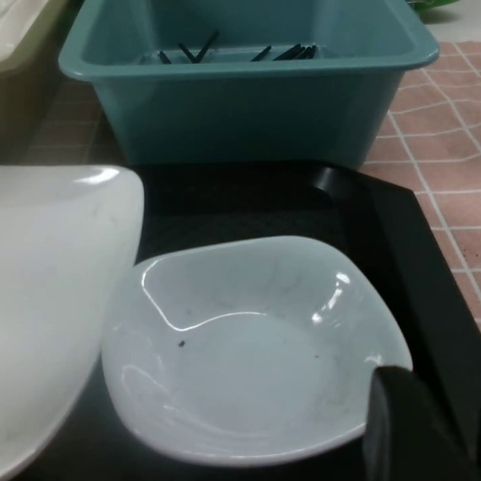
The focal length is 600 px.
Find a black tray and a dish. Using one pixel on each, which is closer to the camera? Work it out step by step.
Black tray: pixel (220, 202), depth ≈ 40.4 cm
Dish: pixel (253, 331), depth ≈ 31.1 cm
Comparison: 31.1 < 40.4
Closer: dish
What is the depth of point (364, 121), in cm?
39.1
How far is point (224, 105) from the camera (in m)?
0.377
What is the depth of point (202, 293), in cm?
31.7
